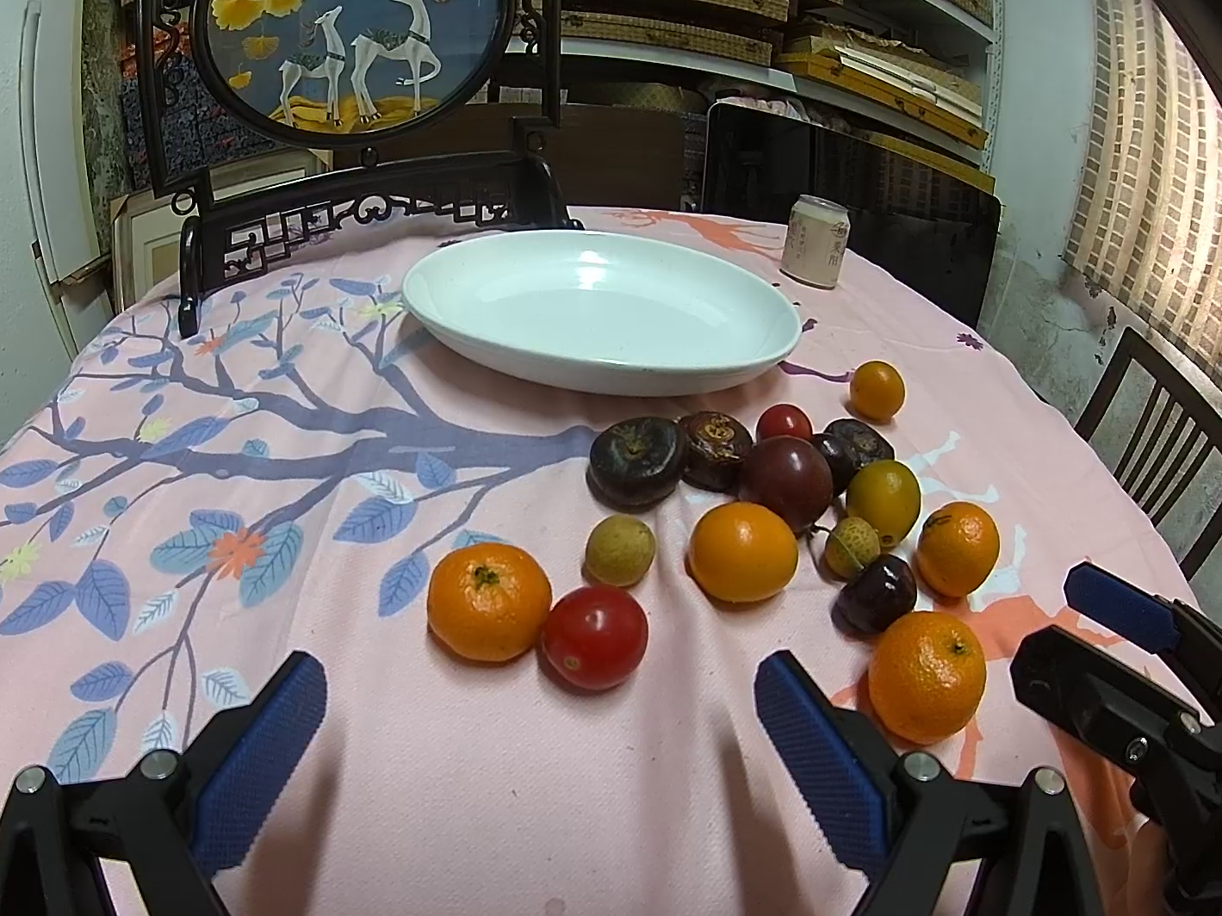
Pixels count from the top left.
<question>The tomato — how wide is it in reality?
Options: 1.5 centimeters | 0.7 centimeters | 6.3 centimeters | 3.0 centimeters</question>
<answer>3.0 centimeters</answer>
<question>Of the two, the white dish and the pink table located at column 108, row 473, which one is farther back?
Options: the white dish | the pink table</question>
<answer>the white dish</answer>
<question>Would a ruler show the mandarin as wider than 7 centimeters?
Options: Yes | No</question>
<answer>No</answer>
